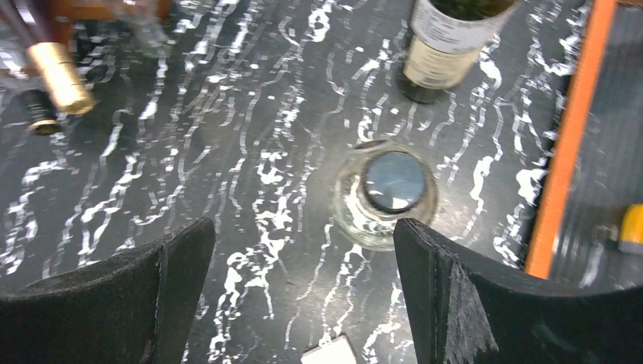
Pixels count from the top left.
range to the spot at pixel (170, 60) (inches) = 17.6
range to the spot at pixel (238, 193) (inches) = 16.5
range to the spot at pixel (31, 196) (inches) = 18.0
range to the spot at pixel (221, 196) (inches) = 16.6
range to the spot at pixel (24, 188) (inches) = 18.1
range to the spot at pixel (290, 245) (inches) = 15.9
